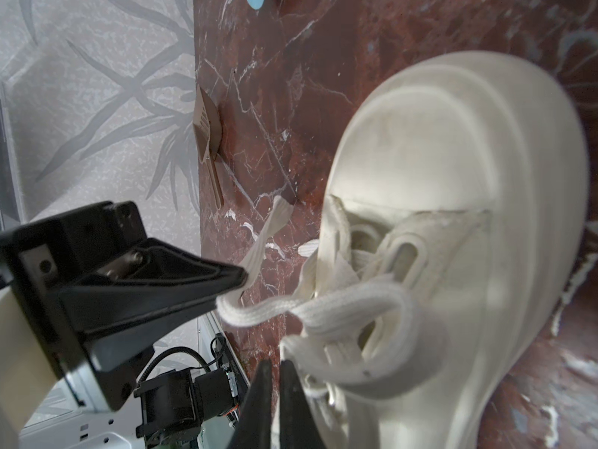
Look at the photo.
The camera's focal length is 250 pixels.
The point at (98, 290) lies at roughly 10.7 centimeters from the camera.
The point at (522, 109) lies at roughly 8.0 centimeters from the camera.
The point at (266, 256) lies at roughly 30.2 centimeters from the camera.
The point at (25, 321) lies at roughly 10.7 centimeters from the camera.
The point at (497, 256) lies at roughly 8.2 centimeters from the camera.
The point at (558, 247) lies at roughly 8.7 centimeters from the camera.
